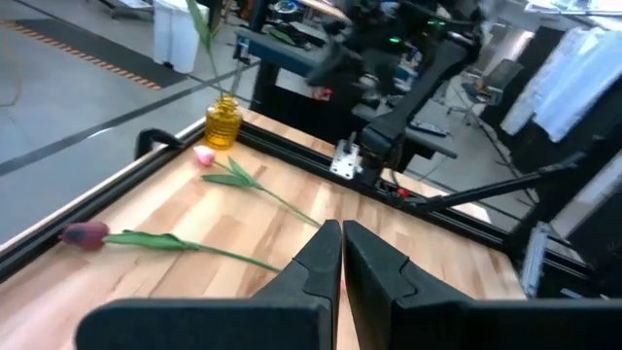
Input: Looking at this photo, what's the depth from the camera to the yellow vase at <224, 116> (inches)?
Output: 25.2in
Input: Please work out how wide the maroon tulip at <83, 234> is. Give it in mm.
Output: 31mm
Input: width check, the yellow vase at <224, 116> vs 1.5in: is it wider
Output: Yes
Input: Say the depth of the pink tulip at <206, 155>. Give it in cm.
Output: 58.3cm
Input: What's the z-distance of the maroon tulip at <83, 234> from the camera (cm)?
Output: 36.4cm
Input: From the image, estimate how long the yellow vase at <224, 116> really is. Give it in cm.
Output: 10.7cm
